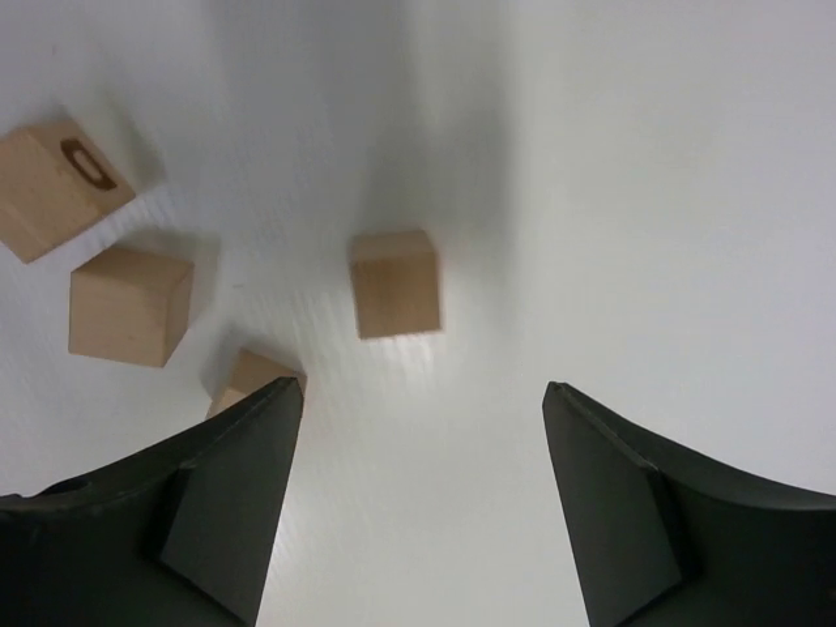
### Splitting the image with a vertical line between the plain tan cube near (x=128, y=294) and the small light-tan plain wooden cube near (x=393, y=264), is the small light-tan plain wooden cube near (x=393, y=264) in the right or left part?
right

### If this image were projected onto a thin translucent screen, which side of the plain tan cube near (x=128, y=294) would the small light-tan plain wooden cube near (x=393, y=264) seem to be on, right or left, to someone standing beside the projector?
right

